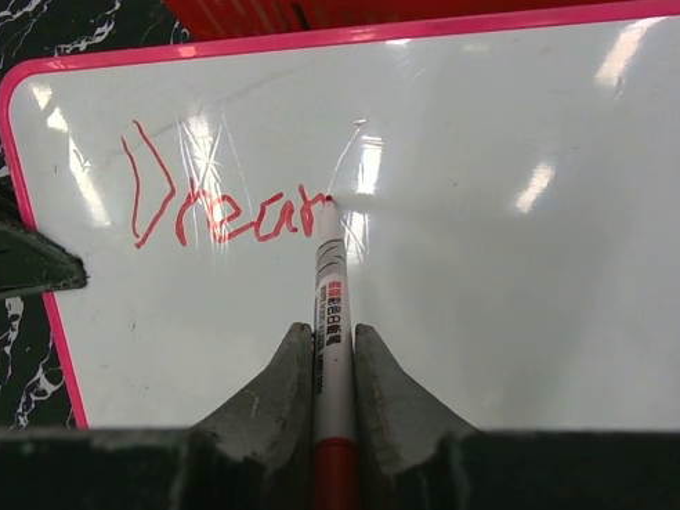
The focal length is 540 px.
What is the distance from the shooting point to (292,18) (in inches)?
13.92

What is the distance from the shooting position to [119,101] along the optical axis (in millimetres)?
228

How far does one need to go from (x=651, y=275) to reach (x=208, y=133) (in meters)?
0.184

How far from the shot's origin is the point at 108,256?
0.251 metres

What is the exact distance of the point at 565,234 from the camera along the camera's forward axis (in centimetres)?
20.6

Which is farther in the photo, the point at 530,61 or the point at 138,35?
the point at 138,35

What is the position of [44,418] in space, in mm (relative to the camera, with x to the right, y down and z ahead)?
(-213, 118, 385)

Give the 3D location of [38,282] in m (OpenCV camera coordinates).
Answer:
(-0.143, 0.013, 0.256)

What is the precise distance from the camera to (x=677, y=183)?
0.636 feet

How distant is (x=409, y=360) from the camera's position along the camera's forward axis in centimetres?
23.2

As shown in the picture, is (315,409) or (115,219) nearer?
(315,409)

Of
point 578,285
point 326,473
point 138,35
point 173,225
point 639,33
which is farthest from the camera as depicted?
point 138,35

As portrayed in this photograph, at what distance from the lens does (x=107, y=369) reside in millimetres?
270

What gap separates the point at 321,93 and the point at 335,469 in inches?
6.03

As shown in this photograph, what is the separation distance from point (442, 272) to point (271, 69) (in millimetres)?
105

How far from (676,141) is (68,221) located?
0.253 m

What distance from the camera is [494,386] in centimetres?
22.7

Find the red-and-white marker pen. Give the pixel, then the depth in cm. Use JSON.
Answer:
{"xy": [332, 307], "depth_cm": 15.0}
